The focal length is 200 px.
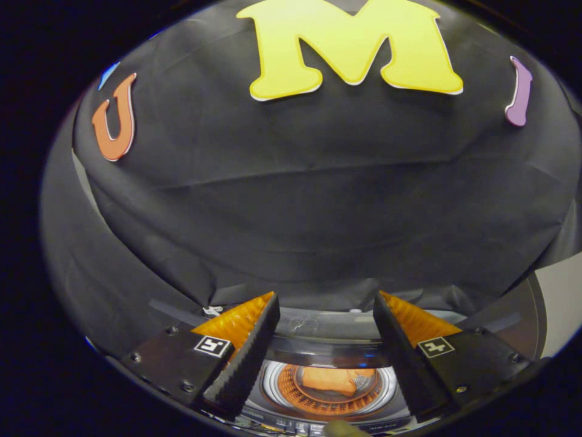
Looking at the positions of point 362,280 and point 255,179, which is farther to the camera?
point 362,280

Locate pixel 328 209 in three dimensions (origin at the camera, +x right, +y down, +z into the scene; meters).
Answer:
(0.087, -0.024, 0.453)

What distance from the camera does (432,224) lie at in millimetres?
443

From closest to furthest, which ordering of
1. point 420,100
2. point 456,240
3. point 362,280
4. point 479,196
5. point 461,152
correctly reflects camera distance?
point 420,100
point 461,152
point 479,196
point 456,240
point 362,280

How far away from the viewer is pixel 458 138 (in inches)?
9.91

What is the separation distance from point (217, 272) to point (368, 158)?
80.1cm

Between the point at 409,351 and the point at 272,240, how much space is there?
532 millimetres

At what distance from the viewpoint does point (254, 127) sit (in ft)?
1.059

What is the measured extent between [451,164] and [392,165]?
14.7 centimetres

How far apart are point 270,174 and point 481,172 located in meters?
0.511

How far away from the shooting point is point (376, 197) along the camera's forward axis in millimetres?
403

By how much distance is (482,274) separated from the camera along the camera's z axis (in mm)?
573

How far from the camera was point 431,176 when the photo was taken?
335mm

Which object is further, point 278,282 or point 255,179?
point 278,282

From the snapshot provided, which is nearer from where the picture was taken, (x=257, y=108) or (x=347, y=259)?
(x=257, y=108)

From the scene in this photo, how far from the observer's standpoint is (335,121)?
29.2cm

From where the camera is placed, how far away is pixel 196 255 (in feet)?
2.379

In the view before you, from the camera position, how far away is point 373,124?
28.2 cm

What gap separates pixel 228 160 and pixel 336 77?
0.913 ft

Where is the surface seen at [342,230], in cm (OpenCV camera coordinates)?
(13.6, 3.6, 50.5)

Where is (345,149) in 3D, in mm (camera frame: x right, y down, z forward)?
(96, -148, 330)

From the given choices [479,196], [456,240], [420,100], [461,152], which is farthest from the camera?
[456,240]

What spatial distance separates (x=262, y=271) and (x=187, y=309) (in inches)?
25.54
